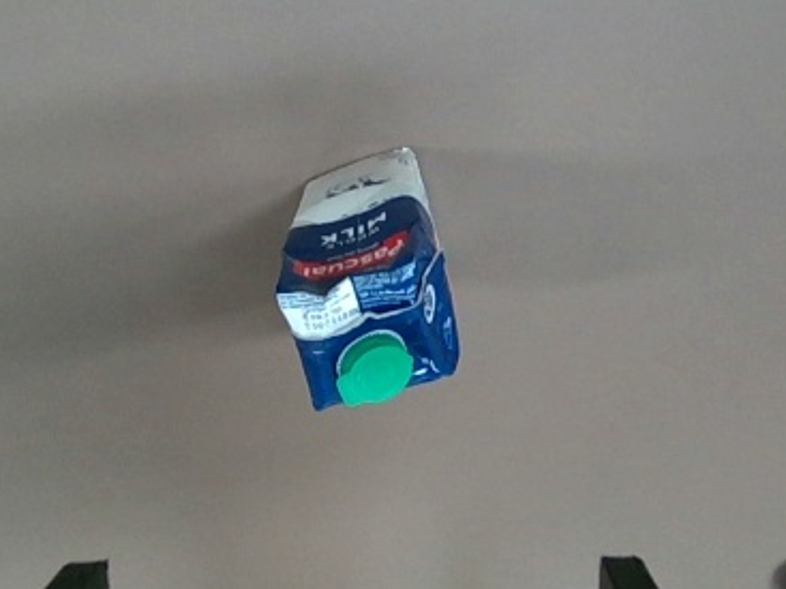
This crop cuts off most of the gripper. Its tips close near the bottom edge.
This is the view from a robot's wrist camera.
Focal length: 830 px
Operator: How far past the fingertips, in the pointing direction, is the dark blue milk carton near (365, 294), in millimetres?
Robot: The dark blue milk carton near (365, 294): 197mm.
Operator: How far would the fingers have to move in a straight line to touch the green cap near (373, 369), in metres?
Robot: That's about 0.201m.
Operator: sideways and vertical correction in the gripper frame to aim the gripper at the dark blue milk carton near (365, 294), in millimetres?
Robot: Move 6mm to the left and 27mm up.
